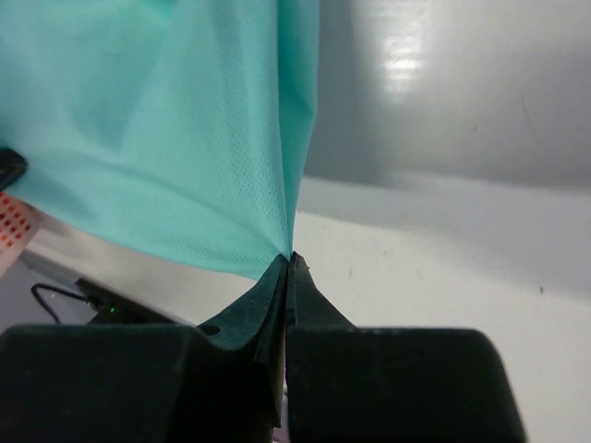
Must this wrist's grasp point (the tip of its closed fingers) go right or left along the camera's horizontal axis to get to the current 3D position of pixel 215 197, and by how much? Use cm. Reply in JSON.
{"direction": "left", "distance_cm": 3.3}

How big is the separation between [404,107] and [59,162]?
201 mm

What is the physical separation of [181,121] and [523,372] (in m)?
0.23

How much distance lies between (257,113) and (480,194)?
94 mm

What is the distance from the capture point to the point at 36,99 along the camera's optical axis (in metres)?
0.20

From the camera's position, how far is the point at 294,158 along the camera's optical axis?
0.483 ft

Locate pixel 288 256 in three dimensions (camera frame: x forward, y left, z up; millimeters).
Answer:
(140, 6, -14)

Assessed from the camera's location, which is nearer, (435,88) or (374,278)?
(435,88)

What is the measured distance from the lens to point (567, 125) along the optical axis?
117 mm

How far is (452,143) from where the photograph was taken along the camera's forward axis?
13.8cm

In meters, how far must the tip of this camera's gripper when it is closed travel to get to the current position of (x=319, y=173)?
0.05

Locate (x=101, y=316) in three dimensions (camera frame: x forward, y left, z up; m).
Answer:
(0.506, 0.284, -0.136)

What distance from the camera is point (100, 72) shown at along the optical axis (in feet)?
0.57

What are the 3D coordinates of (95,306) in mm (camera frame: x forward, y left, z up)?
(517, 299, -126)

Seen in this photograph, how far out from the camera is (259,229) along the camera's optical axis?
0.15 m

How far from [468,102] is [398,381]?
12.1cm

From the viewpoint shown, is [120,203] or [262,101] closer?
[262,101]

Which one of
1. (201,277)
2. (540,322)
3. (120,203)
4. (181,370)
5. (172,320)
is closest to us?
(181,370)

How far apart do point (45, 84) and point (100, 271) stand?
324 millimetres

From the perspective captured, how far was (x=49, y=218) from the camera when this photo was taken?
16.36 inches

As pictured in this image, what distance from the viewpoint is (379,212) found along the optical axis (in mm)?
178

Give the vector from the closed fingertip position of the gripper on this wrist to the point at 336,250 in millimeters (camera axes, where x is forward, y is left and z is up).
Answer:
(62, -25, 0)

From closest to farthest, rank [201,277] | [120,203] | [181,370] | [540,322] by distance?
[181,370], [540,322], [120,203], [201,277]

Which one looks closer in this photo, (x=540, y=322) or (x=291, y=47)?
(x=291, y=47)

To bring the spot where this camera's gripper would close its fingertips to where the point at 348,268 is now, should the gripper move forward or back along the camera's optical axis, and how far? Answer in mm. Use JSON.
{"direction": "forward", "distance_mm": 68}

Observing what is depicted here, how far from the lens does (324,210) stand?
194 millimetres

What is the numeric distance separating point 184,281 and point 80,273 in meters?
0.25
